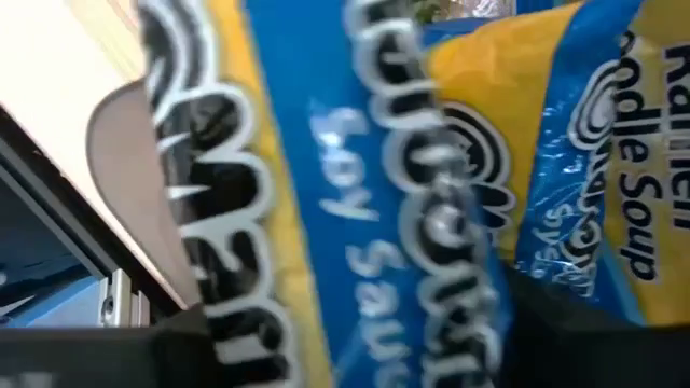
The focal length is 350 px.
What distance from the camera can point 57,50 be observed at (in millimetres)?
177

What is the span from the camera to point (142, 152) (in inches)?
7.44

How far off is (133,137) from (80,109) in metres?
0.032

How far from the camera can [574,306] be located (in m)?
0.061

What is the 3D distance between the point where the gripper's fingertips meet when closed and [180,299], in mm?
164

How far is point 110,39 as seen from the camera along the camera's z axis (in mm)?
171

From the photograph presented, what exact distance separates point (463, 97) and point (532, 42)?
0.052 feet

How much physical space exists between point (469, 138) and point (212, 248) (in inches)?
2.25

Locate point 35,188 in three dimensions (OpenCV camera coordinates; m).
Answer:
(-0.177, -0.003, 0.199)

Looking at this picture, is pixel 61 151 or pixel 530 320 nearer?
pixel 530 320

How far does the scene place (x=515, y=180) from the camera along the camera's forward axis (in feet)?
0.259

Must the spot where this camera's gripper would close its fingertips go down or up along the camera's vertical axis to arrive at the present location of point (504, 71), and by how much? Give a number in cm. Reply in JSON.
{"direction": "up", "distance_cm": 4.3}

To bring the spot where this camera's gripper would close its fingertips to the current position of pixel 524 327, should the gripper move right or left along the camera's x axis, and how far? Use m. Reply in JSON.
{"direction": "right", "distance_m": 0.024}

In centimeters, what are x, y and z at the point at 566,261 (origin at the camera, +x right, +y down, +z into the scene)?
(5.6, 1.7, 8.7)

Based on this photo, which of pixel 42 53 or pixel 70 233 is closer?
pixel 42 53

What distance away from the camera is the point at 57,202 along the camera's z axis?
200mm

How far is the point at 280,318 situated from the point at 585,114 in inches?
2.82

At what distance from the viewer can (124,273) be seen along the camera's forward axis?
0.683ft

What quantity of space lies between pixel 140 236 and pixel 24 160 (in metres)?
0.075

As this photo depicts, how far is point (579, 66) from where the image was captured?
6.8cm

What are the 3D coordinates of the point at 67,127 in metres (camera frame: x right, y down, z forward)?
(-0.153, -0.036, 0.191)

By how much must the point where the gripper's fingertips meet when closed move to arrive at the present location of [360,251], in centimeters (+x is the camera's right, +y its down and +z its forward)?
(-0.8, -0.9, -5.4)

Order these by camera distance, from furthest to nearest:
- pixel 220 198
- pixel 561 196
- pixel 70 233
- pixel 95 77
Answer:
1. pixel 70 233
2. pixel 95 77
3. pixel 561 196
4. pixel 220 198

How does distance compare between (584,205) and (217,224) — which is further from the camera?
(584,205)

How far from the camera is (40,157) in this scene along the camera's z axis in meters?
0.199

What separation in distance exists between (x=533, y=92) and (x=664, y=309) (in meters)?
0.069

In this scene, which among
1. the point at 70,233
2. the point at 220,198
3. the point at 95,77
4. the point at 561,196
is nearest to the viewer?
the point at 220,198
